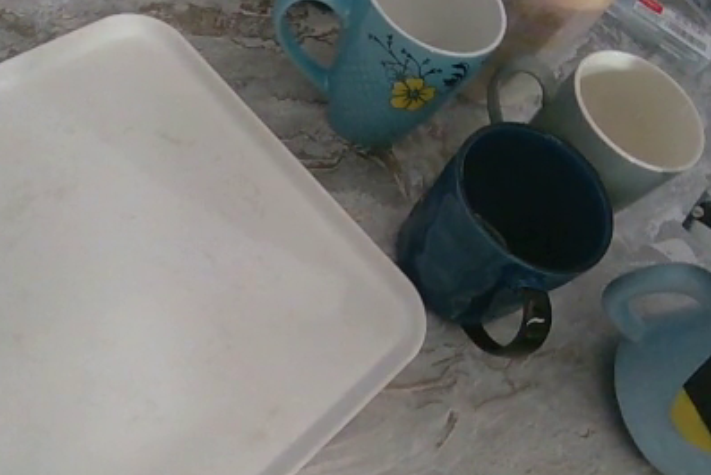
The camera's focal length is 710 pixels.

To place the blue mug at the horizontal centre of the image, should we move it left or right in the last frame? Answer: Left
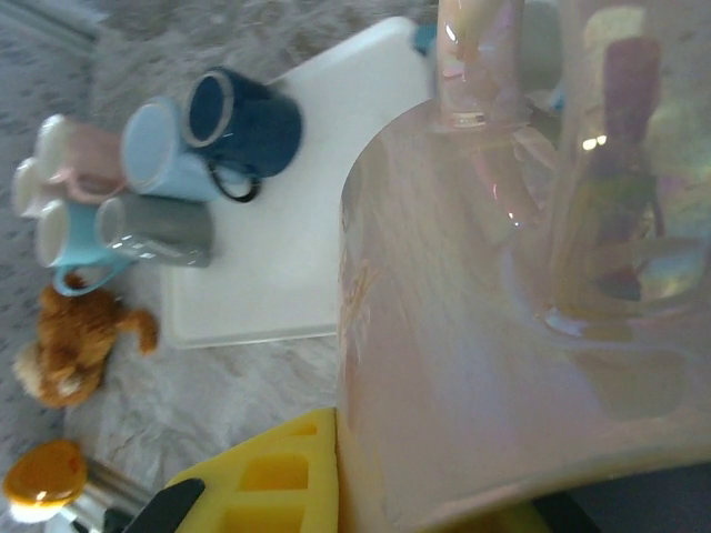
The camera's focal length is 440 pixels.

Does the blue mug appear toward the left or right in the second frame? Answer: Left
